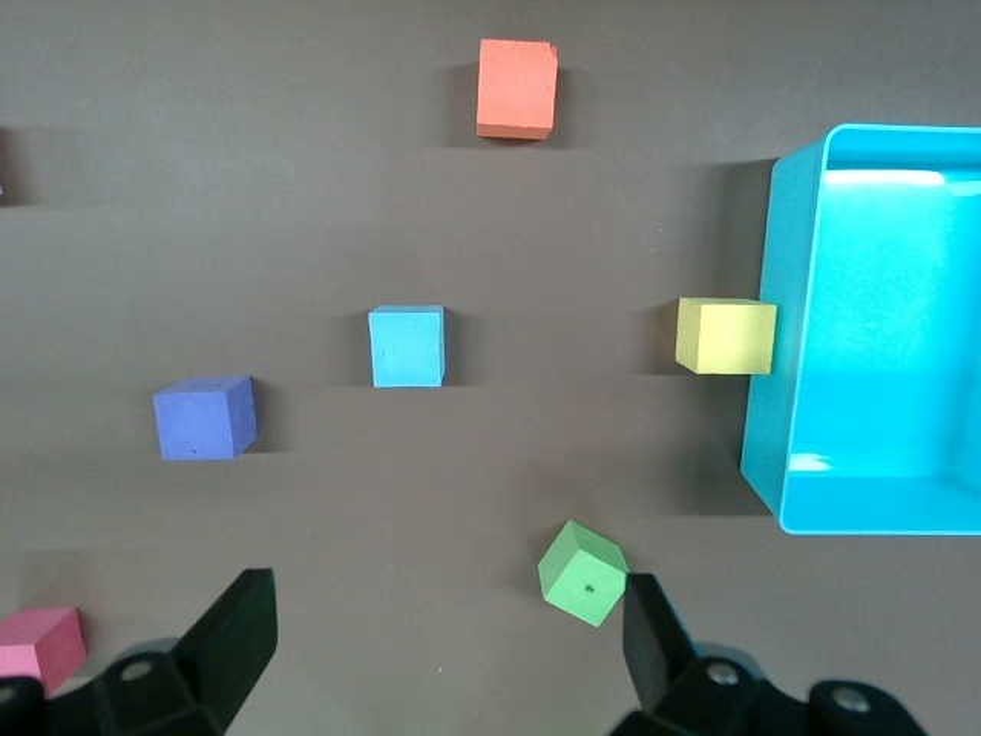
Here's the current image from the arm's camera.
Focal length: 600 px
The block @ <518, 69>, when compared with the cube @ <206, 414> in the photo, sits on the right.
Gripper direction (vertical, image) to get away from the block @ <518, 69>: down.
For the block @ <518, 69> versus the cube @ <206, 414> in the camera frame, the vertical direction is up.
